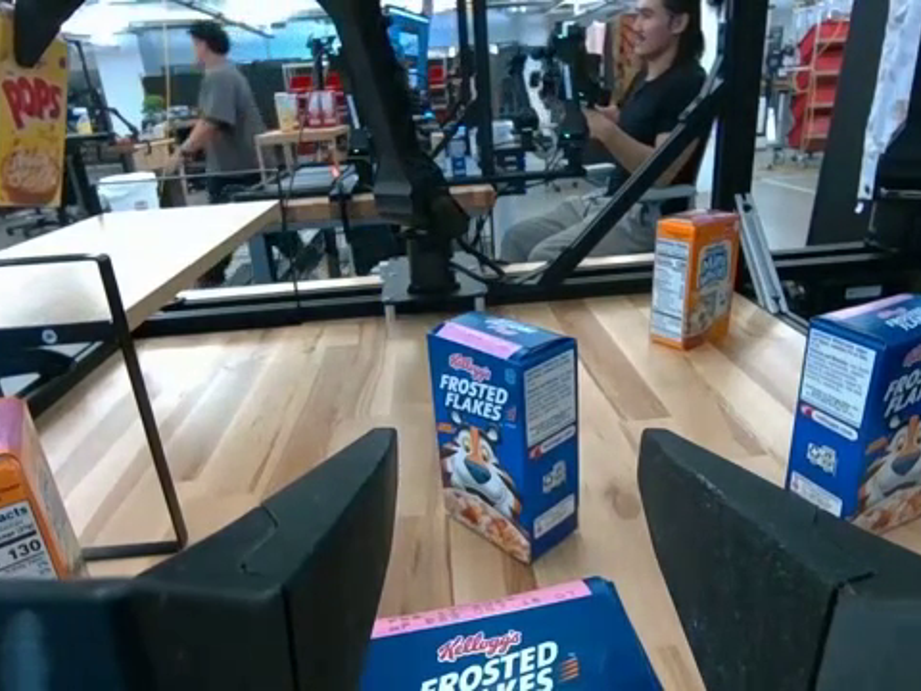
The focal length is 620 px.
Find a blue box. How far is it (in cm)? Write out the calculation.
Position in the image: (501, 432)
Edges: (502, 317), (502, 548)
Size in the image = 548 - 317 = 231 px
True size ≈ 12.9 cm
Depth = focal length * true size / size in the image = 620 * 12.9 / 231 = 34.6 cm
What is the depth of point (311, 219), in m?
1.790
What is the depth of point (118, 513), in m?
0.411
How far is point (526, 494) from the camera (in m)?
0.321
